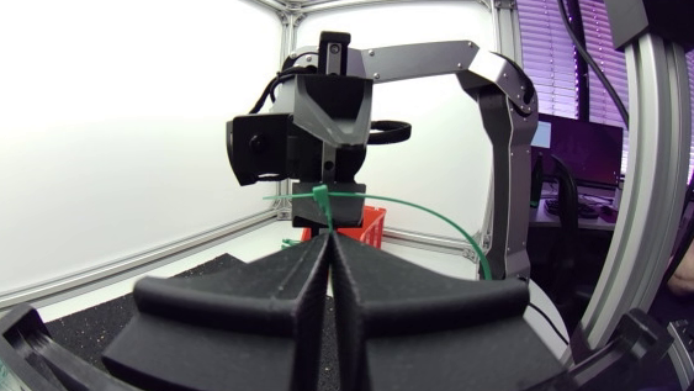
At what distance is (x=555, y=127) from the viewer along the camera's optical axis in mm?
1335

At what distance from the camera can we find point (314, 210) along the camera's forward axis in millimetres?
184

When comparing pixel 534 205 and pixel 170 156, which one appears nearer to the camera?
pixel 170 156

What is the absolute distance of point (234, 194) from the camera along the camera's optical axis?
0.835 meters

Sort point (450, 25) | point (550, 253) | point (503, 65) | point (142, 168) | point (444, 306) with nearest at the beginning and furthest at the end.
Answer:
point (444, 306) → point (503, 65) → point (142, 168) → point (450, 25) → point (550, 253)

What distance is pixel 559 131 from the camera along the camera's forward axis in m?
1.327

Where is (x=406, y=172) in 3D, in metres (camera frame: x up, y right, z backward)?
(0.068, 0.178, -0.827)

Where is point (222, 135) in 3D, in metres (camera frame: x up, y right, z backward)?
(0.171, -0.363, -0.745)

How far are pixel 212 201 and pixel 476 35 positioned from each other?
91.2 cm

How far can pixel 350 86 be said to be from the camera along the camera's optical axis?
16.2 centimetres

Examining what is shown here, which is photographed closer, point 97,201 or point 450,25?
point 97,201

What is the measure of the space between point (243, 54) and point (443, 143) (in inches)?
26.03

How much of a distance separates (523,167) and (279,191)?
2.778 ft

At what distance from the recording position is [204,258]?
0.653 meters

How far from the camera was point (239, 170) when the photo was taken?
20.0 cm

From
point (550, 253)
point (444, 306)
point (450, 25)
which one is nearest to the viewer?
point (444, 306)

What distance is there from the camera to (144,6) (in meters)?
0.407

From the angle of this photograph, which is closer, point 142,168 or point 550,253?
point 142,168

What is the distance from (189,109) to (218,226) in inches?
14.06

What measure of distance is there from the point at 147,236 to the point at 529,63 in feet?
9.054

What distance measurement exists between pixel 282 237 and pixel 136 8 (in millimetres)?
764

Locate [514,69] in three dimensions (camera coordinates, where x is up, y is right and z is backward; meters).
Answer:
(0.155, 0.221, -0.288)

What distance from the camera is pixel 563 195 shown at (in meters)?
0.895
